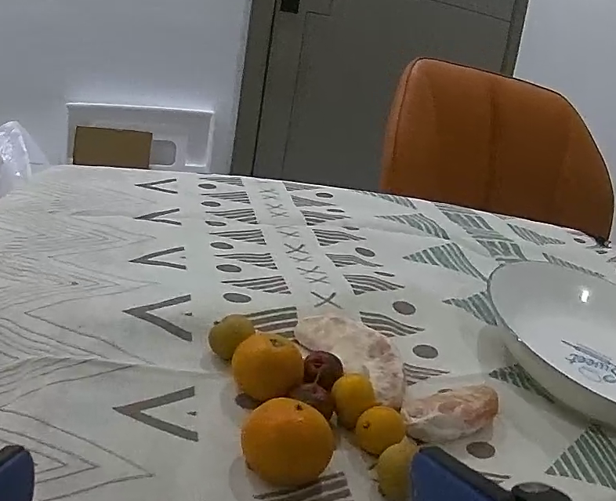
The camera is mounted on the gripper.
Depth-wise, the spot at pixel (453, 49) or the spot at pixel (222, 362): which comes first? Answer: the spot at pixel (222, 362)
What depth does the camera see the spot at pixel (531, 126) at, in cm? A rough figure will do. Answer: 97 centimetres
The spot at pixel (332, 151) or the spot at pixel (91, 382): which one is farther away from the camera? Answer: the spot at pixel (332, 151)
